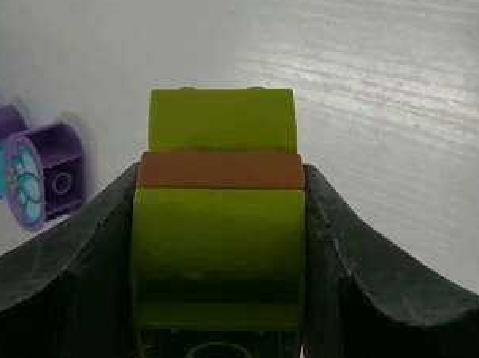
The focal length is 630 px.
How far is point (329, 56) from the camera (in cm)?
26.8
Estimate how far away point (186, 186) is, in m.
0.117
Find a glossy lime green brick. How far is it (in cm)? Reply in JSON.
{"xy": [200, 119], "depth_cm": 13.3}
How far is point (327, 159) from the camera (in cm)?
28.0
